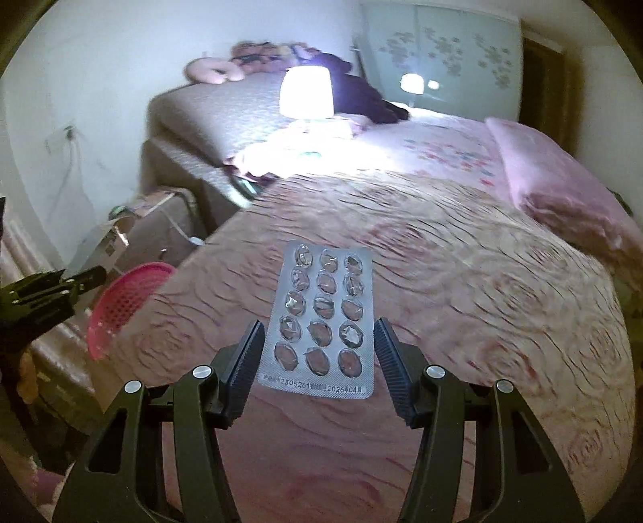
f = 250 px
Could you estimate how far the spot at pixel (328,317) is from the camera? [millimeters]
around 126 millimeters
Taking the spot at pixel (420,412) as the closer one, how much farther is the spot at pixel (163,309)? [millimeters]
around 152 millimeters
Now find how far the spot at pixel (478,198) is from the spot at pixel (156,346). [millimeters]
around 487 millimeters
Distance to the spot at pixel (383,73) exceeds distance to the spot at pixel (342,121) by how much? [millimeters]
around 1502 millimeters
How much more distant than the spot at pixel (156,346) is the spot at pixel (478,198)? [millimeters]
around 169 millimeters
